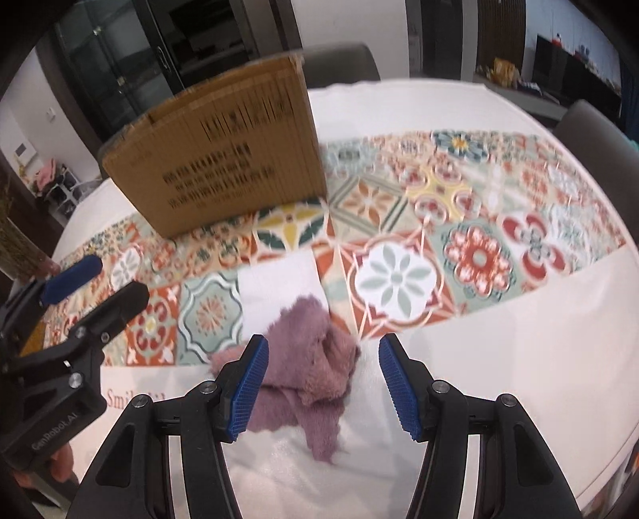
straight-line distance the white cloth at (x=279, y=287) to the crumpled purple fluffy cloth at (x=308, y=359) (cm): 8.7
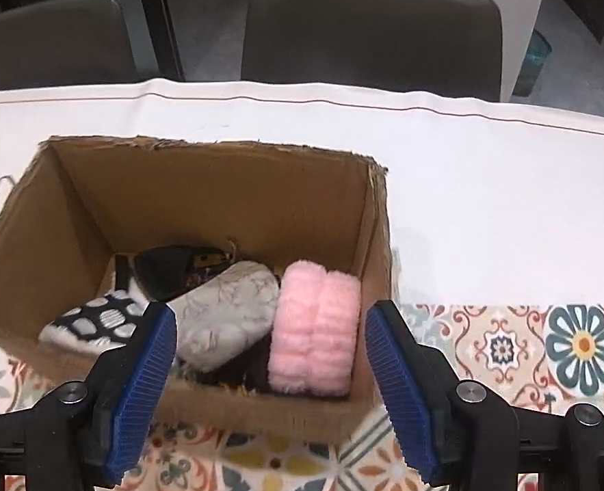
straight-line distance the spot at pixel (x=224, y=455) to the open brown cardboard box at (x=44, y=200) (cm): 23.1
